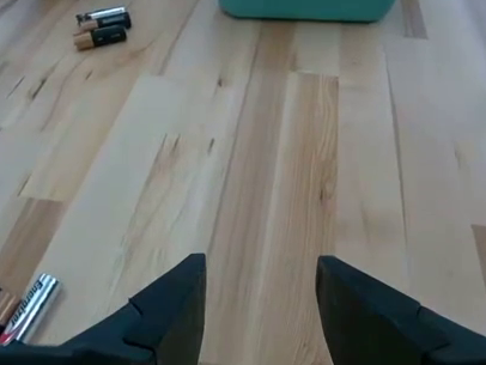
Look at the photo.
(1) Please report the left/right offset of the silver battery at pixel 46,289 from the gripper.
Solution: Left by 4.3 in.
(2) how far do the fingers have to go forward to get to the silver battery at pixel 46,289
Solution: 3.3 in.
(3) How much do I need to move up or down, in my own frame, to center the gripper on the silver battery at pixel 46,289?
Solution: Down by 2.3 in.
